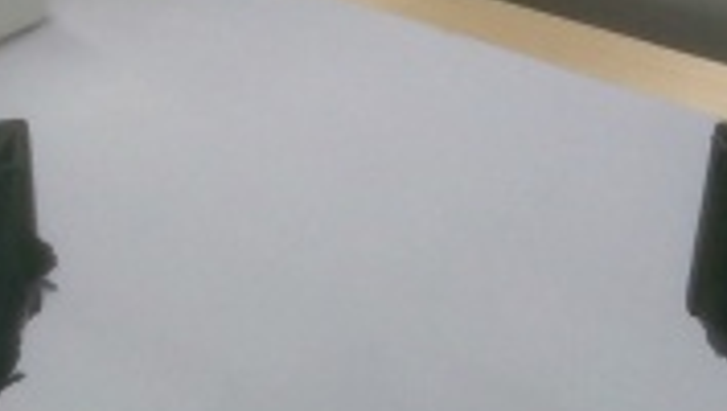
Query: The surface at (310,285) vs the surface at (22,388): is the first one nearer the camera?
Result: no
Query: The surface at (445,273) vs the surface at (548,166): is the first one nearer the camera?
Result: yes
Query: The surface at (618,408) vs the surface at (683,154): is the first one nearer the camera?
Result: yes
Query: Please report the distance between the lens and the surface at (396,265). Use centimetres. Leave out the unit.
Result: 33.7
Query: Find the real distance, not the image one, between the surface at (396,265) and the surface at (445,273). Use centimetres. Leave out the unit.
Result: 1.8
